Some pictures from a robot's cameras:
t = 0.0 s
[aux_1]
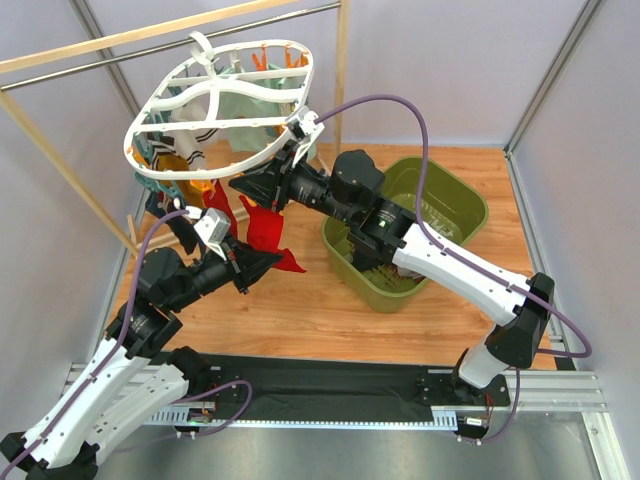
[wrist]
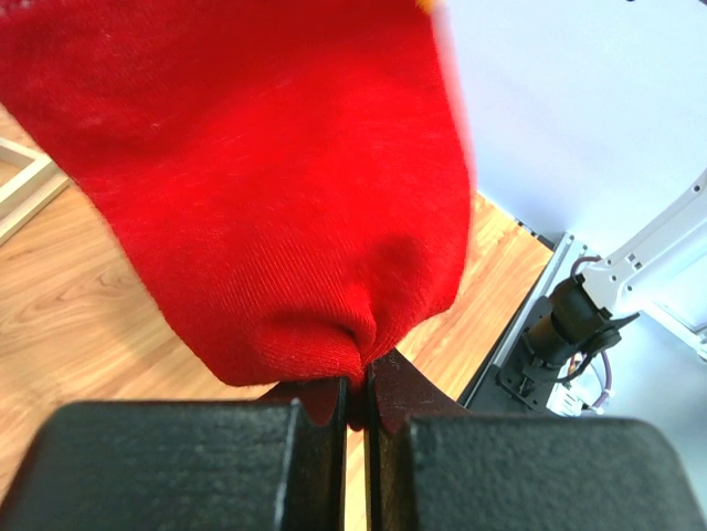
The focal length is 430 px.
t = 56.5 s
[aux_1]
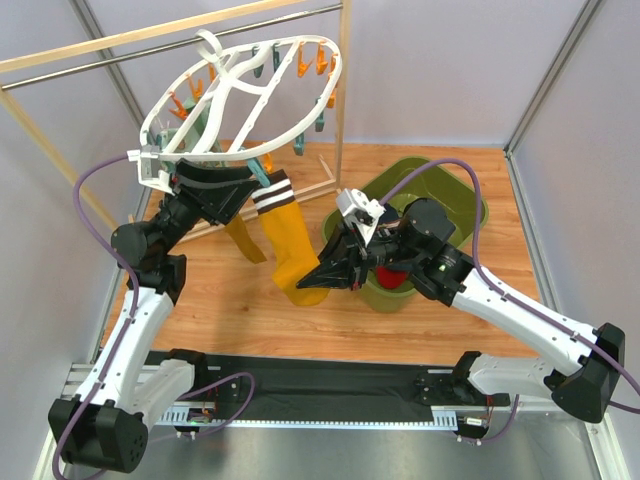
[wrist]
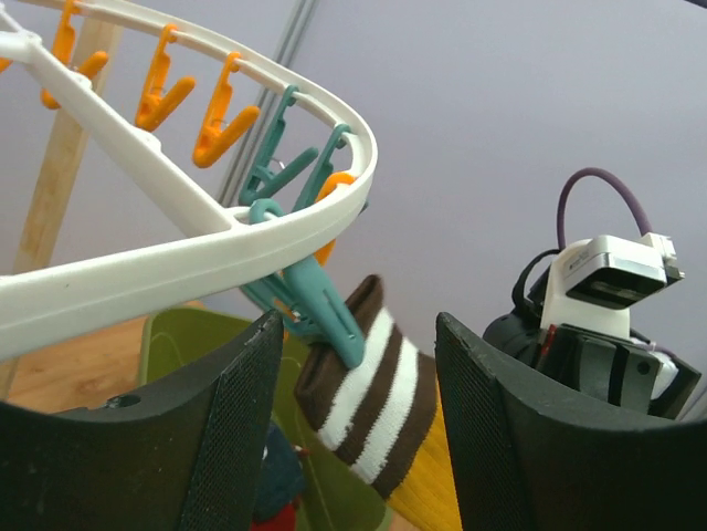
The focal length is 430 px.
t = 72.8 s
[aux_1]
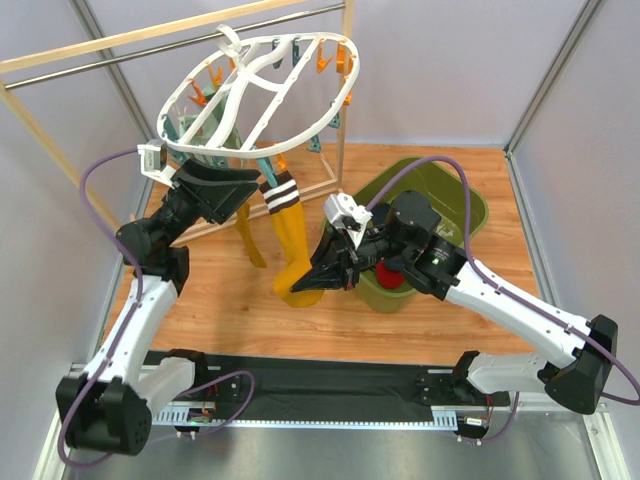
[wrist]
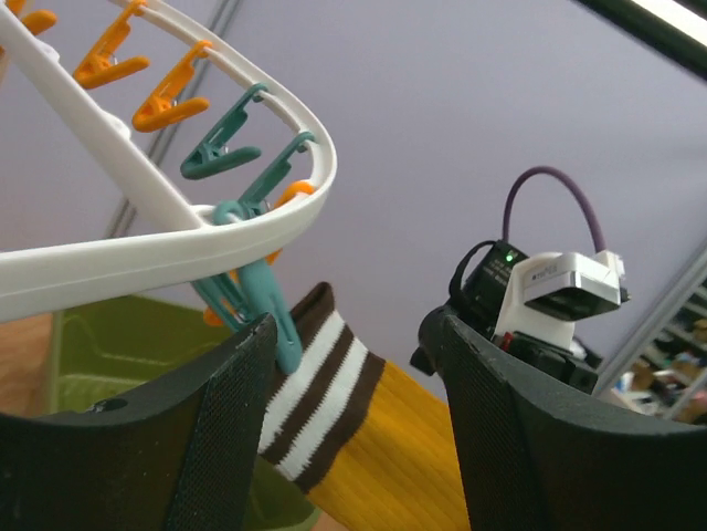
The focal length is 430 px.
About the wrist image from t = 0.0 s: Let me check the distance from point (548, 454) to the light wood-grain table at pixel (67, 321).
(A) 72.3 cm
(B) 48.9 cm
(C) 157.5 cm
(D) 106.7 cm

(B) 48.9 cm

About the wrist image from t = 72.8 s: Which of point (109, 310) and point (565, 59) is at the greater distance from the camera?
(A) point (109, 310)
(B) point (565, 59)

(B) point (565, 59)

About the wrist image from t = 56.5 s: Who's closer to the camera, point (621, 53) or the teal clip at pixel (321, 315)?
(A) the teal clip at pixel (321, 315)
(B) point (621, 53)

(A) the teal clip at pixel (321, 315)

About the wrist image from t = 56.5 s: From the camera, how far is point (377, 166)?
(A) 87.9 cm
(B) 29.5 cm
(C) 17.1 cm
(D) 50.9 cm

(A) 87.9 cm

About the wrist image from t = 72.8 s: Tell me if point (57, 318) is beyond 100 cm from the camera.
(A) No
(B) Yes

(A) No

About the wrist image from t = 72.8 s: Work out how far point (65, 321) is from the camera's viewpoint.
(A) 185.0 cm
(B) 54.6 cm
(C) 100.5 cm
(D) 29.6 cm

(B) 54.6 cm

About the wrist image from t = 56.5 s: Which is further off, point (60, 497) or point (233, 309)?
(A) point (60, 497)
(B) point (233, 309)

(B) point (233, 309)

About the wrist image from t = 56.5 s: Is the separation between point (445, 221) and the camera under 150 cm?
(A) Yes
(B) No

(A) Yes

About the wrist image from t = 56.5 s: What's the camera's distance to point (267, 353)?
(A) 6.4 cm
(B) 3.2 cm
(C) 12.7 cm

(C) 12.7 cm

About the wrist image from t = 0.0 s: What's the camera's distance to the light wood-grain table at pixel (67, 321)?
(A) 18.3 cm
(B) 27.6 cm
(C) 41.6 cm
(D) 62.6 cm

(C) 41.6 cm

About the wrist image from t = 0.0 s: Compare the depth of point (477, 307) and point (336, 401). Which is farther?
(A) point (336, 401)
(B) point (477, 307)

(B) point (477, 307)

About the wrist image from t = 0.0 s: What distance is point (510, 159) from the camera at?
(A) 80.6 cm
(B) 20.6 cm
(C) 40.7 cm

(A) 80.6 cm

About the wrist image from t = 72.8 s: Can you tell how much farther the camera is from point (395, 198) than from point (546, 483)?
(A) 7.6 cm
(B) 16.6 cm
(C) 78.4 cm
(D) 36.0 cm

(C) 78.4 cm

